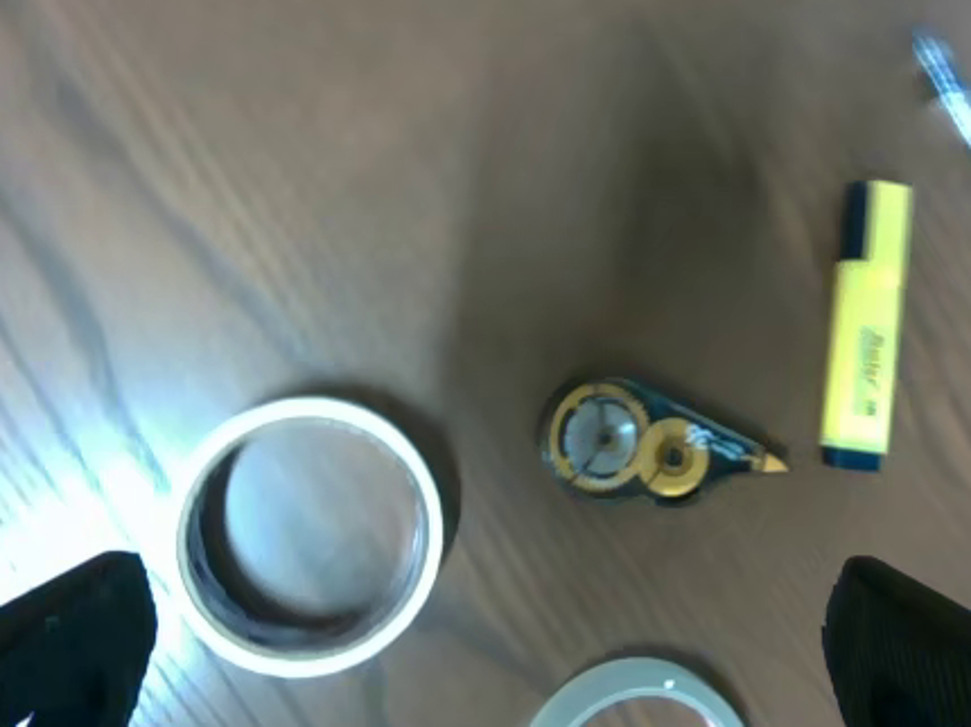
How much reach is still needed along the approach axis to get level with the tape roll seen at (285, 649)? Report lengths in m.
Around 0.105 m to go.
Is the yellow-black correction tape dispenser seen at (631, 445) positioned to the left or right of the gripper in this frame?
Going by the photo, right.
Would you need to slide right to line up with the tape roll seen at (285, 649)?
no
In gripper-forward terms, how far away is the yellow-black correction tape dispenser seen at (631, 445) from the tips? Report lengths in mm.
Roughly 157 mm ahead of the tips.
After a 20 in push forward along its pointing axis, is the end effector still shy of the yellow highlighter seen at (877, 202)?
no
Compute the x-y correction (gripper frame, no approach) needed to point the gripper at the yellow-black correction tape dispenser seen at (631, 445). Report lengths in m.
To center the yellow-black correction tape dispenser seen at (631, 445) on the tool axis, the gripper moves 0.056 m right and 0.086 m down.
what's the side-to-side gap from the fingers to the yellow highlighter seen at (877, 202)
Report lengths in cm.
For the yellow highlighter seen at (877, 202): 15.8 cm right.
